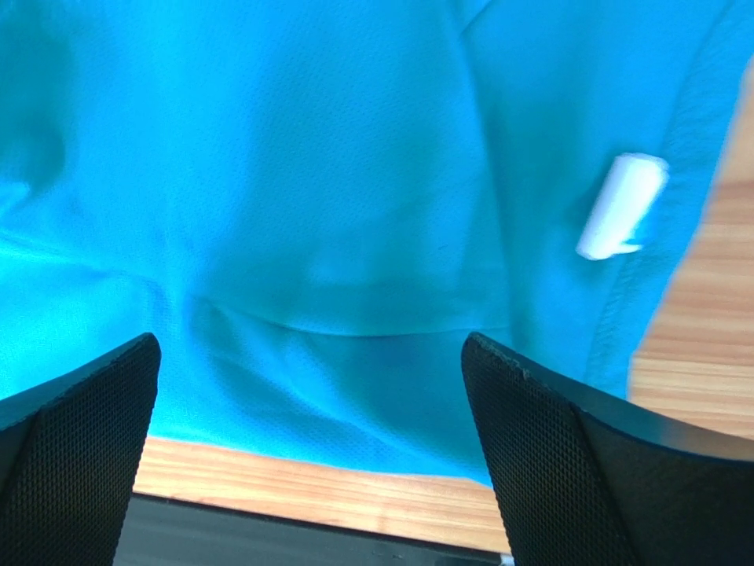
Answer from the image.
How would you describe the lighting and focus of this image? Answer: The scene is brightly lit, but parts of the image are blurry and the brightest areas look washed out.
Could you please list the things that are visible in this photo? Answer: A blue piece of fabric with a small white tag, a wood-grain surface, a dark grey area at the bottom edge and two black gripper fingers are visible.
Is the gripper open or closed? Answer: The gripper is open, with a wide gap between its two fingers.
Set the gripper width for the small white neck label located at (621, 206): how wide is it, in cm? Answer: 1.3 centimetres
